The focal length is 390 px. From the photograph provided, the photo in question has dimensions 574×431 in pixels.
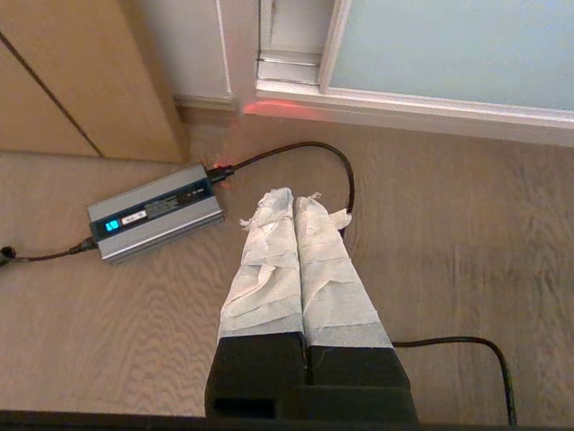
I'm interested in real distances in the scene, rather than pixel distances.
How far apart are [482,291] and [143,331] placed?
0.623 metres

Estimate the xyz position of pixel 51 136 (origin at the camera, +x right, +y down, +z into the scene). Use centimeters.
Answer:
(-42.6, -14.2, 66.8)

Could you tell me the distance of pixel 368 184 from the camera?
800 millimetres

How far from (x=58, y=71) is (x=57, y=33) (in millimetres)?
79

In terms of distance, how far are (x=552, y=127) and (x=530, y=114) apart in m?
0.062

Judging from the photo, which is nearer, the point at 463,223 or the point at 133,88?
the point at 133,88

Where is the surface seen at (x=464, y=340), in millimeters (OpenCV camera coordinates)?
(311, 221, 715)

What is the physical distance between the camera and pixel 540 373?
712 mm

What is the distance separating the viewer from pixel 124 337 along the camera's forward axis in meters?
0.674

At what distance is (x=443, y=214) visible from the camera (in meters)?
0.793

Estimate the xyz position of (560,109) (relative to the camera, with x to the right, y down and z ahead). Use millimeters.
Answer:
(513, -200, 787)

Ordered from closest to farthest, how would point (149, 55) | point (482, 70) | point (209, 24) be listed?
point (149, 55)
point (209, 24)
point (482, 70)

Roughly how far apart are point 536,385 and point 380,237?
1.177 feet

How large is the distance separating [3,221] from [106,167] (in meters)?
0.221

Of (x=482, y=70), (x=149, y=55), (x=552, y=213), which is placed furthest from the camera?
(x=552, y=213)

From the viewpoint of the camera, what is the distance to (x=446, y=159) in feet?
2.727

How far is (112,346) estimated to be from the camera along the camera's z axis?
66.8 centimetres

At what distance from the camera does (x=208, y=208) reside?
2.297ft

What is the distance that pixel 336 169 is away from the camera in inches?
31.70

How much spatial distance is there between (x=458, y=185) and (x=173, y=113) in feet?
1.868

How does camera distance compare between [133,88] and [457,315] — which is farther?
[457,315]

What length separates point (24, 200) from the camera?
726 millimetres

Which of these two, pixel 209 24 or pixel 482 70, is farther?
pixel 482 70
